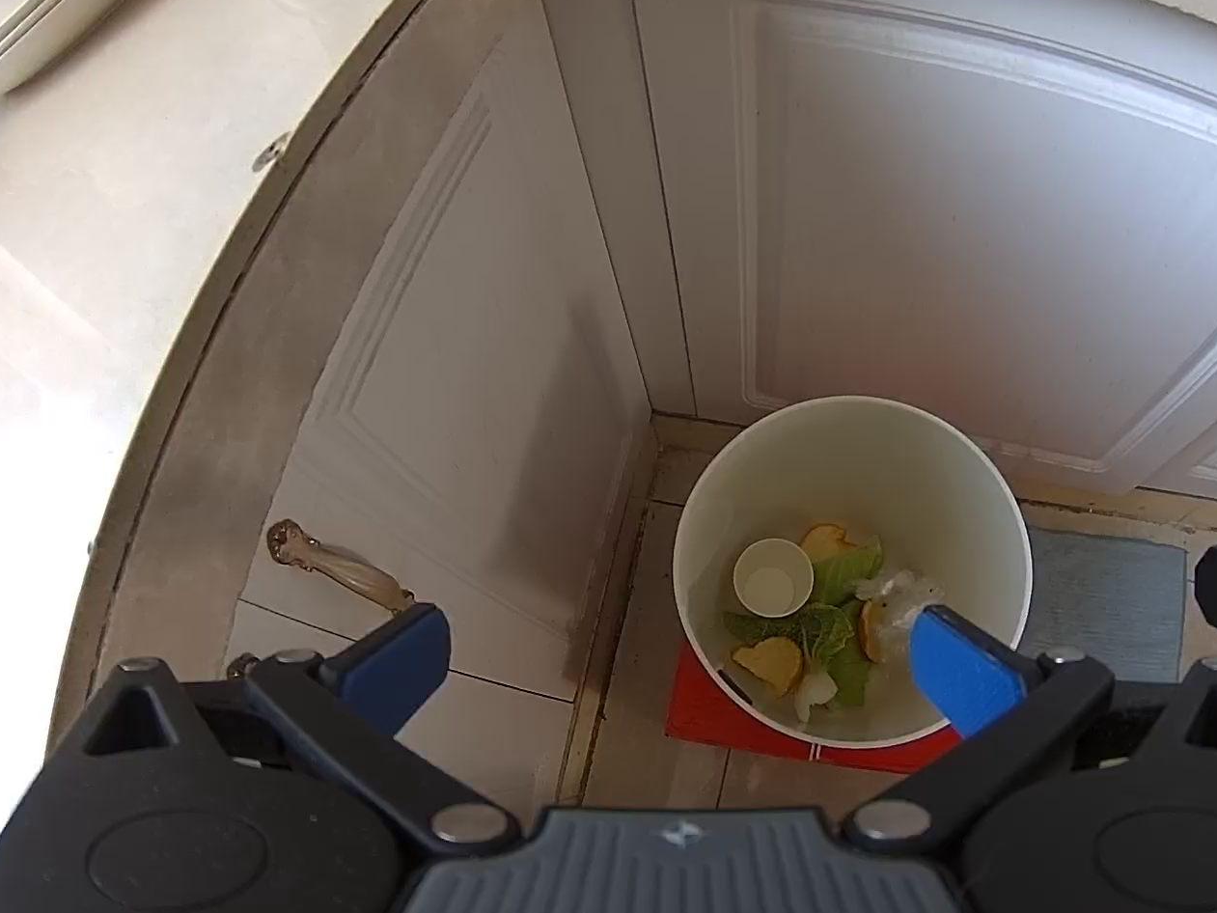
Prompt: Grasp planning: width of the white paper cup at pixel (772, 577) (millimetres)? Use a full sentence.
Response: The white paper cup at pixel (772, 577) is roughly 73 mm across.

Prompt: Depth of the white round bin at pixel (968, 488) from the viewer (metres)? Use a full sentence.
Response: Seen from the camera, the white round bin at pixel (968, 488) lies at a depth of 0.508 m.

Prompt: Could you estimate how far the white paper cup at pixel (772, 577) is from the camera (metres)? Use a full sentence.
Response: Along the camera's viewing axis, the white paper cup at pixel (772, 577) is 0.643 m out.

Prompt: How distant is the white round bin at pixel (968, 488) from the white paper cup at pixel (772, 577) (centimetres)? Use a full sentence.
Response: The white paper cup at pixel (772, 577) and the white round bin at pixel (968, 488) sit about 20.8 cm from each other.

